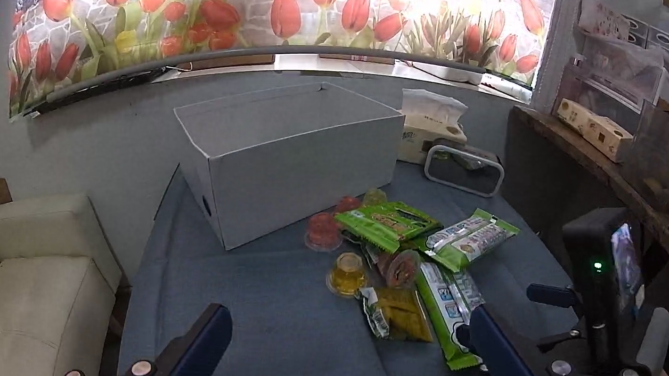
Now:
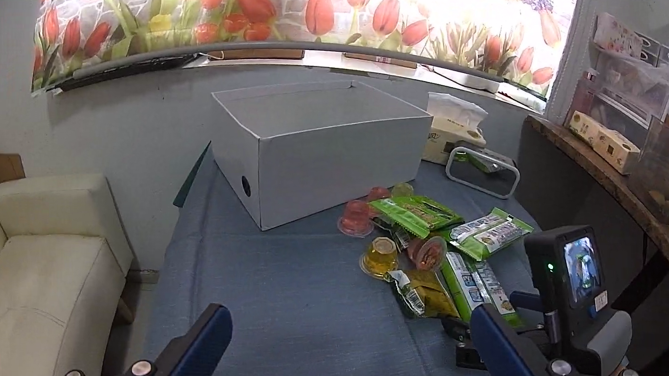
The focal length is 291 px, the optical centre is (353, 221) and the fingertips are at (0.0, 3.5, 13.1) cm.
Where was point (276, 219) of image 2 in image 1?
[240, 238]
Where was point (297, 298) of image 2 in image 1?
[259, 322]
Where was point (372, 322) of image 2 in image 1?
[340, 344]
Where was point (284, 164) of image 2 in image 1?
[243, 180]
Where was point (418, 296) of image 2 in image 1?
[383, 317]
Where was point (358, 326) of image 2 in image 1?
[323, 351]
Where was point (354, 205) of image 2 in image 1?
[320, 218]
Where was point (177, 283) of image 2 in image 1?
[145, 309]
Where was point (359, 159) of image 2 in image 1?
[324, 168]
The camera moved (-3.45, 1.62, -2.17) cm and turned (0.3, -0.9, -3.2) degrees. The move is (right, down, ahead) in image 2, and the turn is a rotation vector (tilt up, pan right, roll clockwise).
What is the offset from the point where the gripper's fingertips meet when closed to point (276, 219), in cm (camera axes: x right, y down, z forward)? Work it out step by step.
Same point in image 1: (240, 238)
Lens distortion: too large to triangulate
Depth: about 33.9 cm
Right of the camera: about -9.3 cm
Down from the camera: about -0.2 cm
From the fingertips = (right, down, depth) - fingertips = (-9.3, -0.2, 33.9) - (0.0, 3.5, 13.1) = (-9.3, -3.7, 20.8) cm
Is that point where the fingertips would close? no
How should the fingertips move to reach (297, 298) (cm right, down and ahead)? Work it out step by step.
Same point in image 1: (259, 322)
Lens distortion: too large to triangulate
Depth: about 27.4 cm
Right of the camera: about -5.6 cm
Down from the camera: about 7.5 cm
From the fingertips = (right, down, depth) - fingertips = (-5.6, 7.5, 27.4) - (0.0, 3.5, 13.1) = (-5.6, 4.0, 14.3) cm
Is that point where the fingertips would close? no
